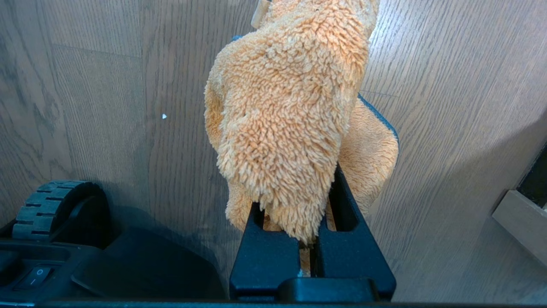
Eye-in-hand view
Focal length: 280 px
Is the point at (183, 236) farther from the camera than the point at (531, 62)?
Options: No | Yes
Yes

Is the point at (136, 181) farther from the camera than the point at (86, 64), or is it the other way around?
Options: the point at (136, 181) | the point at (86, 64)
the point at (136, 181)

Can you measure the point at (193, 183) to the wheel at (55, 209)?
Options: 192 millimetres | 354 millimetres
192 millimetres

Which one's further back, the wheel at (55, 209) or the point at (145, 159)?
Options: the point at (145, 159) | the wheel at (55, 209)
the point at (145, 159)

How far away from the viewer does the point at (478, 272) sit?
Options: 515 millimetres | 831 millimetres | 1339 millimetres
515 millimetres

